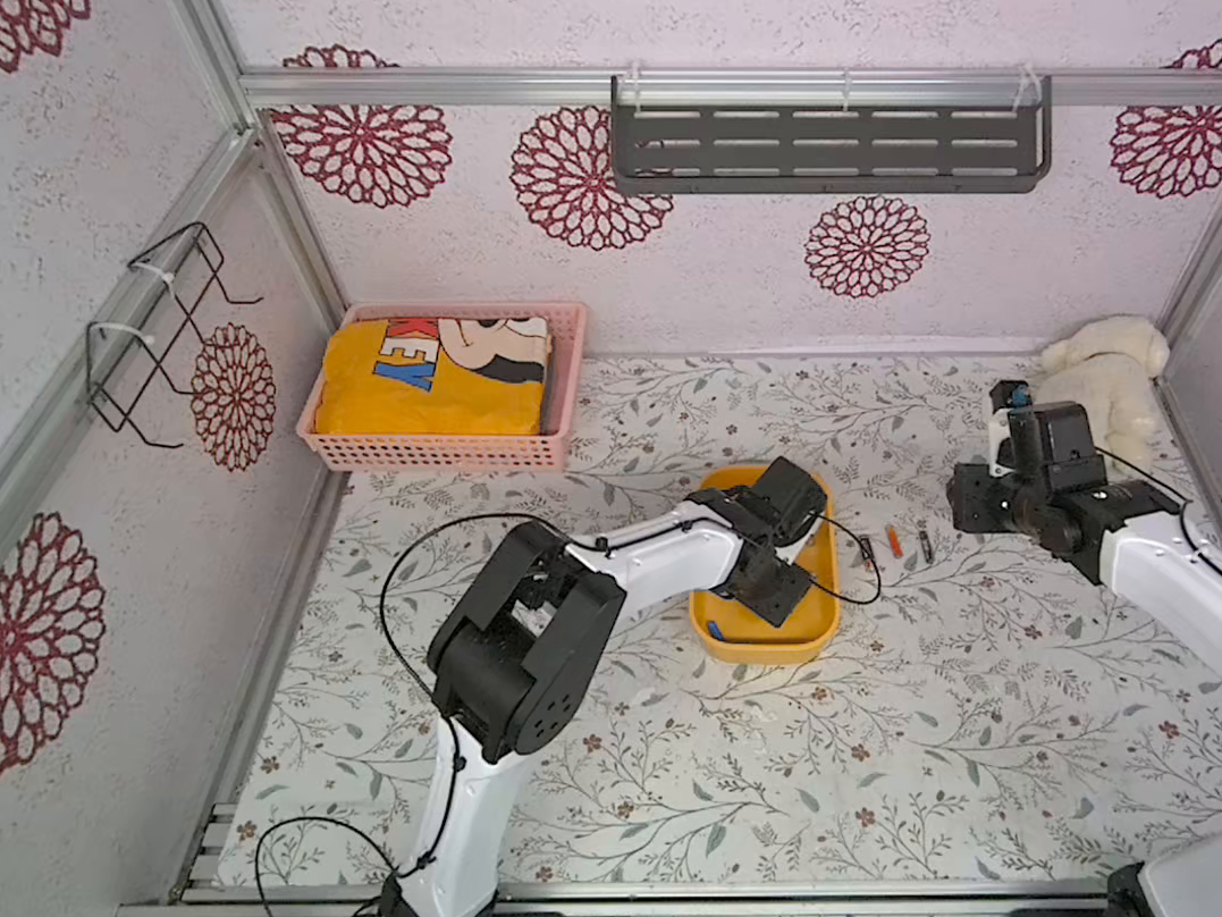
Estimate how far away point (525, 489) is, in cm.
109.5
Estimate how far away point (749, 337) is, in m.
1.263
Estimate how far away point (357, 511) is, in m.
1.076
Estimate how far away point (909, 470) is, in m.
1.116
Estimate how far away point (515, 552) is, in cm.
56.5
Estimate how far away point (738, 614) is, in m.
0.933
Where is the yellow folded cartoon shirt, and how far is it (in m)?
(487, 375), 1.124 m
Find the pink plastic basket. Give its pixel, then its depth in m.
(398, 385), 1.097 m
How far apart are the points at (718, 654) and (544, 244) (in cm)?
58.7
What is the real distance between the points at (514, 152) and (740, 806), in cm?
79.2
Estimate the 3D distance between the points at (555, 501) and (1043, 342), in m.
0.748
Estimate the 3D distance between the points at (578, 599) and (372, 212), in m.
0.768
